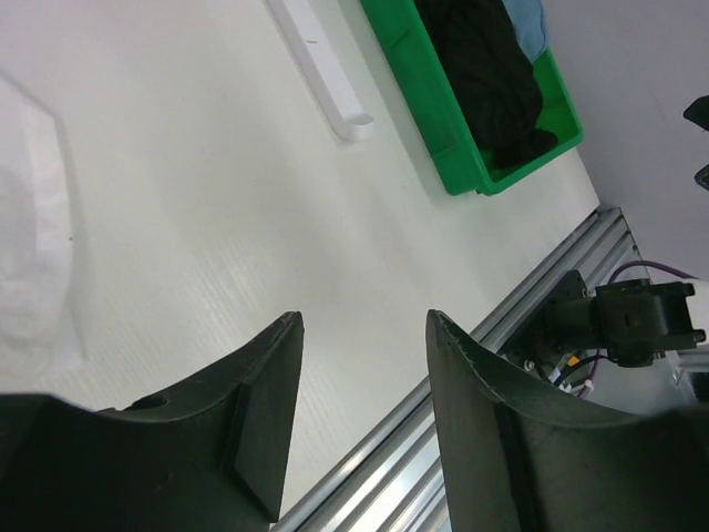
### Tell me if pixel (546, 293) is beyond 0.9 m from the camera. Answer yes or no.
no

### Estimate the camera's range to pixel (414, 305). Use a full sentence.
The camera sees pixel (414, 305) at a depth of 0.431 m.

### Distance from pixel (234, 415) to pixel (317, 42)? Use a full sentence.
Taking depth into account, pixel (317, 42) and pixel (234, 415) are 0.394 m apart.

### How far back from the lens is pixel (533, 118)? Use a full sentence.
The camera is separated from pixel (533, 118) by 0.525 m.

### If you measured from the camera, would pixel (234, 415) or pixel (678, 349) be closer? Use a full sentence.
Between pixel (234, 415) and pixel (678, 349), the lens is nearest to pixel (234, 415).

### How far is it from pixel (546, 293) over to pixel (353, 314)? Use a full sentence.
A straight line from pixel (546, 293) to pixel (353, 314) would be 0.296 m long.

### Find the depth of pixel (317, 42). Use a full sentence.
The depth of pixel (317, 42) is 0.394 m.

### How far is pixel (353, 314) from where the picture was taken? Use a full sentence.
Measured from the camera, pixel (353, 314) is 0.388 m away.

